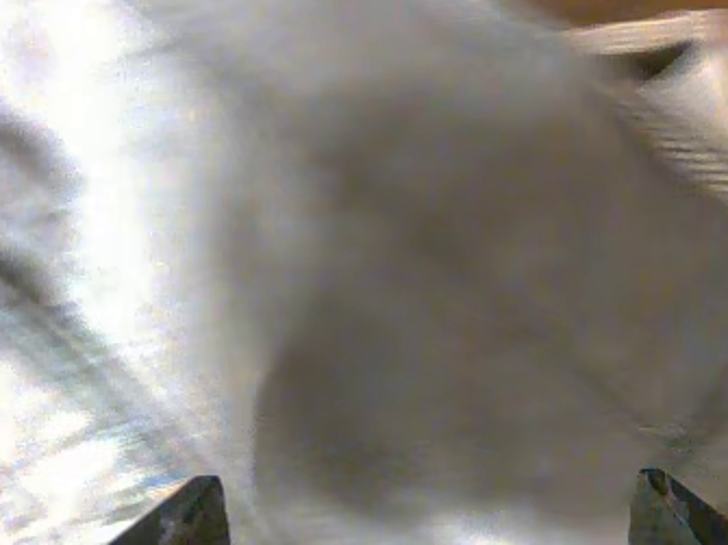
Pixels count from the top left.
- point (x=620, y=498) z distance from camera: 14.0cm
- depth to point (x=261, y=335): 15.3cm
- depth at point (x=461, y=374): 14.5cm
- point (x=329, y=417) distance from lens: 15.1cm
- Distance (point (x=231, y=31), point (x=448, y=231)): 6.3cm
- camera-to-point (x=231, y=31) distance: 15.3cm
